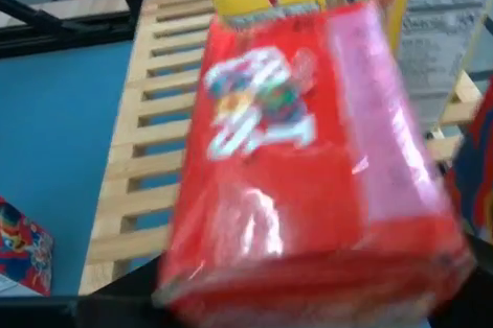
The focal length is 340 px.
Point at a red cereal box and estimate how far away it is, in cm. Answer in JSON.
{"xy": [301, 160], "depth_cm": 6.5}
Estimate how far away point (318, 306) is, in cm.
6.6
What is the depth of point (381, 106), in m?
0.07
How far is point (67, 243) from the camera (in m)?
0.38
